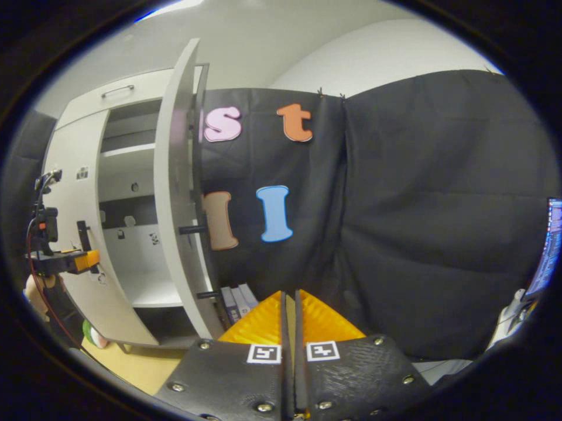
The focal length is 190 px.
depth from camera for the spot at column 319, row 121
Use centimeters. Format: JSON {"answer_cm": 77.5}
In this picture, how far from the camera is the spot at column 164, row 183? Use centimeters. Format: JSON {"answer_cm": 15.4}
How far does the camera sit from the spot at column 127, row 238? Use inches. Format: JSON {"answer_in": 21.5}
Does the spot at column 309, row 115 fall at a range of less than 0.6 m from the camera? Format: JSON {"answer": false}
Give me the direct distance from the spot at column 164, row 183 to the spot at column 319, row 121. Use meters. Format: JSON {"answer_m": 0.818}
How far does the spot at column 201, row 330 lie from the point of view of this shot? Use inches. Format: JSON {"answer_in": 6.7}
